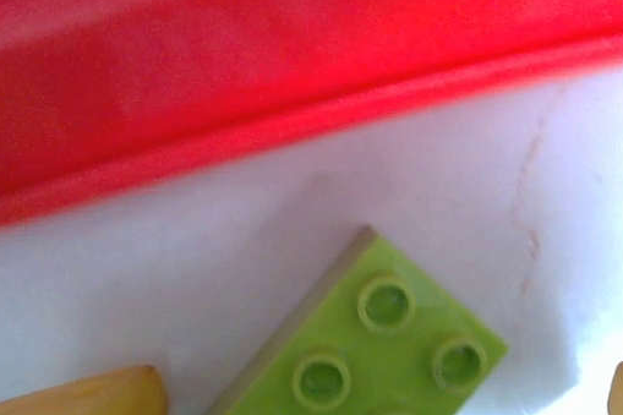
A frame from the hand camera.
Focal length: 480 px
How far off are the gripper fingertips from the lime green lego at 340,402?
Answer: 1.7 centimeters
